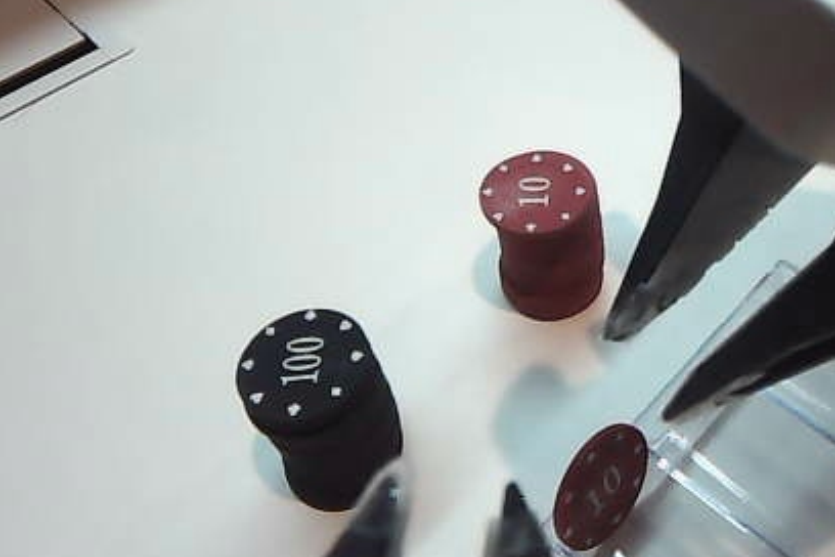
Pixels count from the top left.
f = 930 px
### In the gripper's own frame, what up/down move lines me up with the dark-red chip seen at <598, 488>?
13.6 centimetres down

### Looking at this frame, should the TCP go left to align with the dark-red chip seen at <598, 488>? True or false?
false

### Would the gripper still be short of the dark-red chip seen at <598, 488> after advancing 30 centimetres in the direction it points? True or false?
false

